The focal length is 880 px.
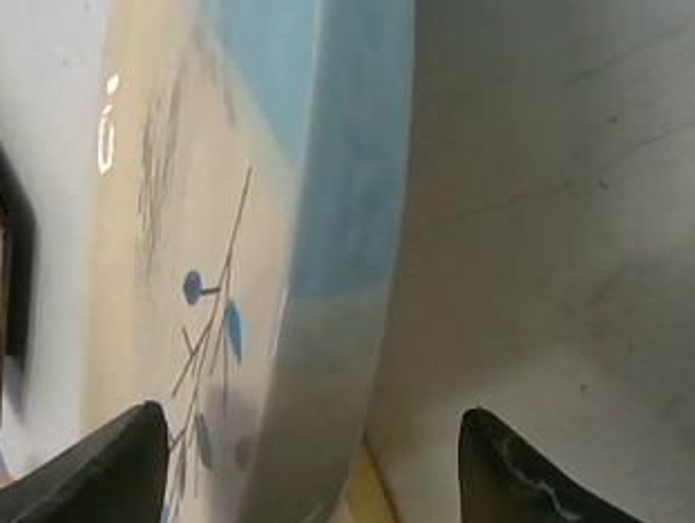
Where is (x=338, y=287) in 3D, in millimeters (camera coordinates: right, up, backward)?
(-1, -3, -110)

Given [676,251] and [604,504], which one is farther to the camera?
[676,251]

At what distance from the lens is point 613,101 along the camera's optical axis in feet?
0.490

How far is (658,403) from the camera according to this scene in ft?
0.511

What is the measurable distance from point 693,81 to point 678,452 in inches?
2.54

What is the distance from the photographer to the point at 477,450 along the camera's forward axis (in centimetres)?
12.9

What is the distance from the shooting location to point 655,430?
157 mm

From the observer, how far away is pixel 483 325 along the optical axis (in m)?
0.188

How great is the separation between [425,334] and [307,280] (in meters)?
0.100

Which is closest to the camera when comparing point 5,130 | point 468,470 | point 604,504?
point 604,504

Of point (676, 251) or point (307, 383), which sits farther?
point (676, 251)

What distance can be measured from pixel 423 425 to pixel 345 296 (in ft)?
0.366

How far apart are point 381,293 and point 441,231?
0.082 m

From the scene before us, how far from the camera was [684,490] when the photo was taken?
6.10 inches

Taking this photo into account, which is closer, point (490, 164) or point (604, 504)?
point (604, 504)

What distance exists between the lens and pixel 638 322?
155mm

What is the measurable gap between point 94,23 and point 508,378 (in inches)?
8.12

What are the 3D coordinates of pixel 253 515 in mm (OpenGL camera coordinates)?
(-13, -35, -117)

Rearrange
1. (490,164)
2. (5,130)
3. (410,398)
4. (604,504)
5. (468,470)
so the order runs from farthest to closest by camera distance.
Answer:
(5,130) > (410,398) > (490,164) > (468,470) > (604,504)

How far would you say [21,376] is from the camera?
536 mm

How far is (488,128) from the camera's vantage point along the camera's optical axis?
0.174 m

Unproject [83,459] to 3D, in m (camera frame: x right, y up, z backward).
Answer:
(-0.035, -0.026, -0.114)
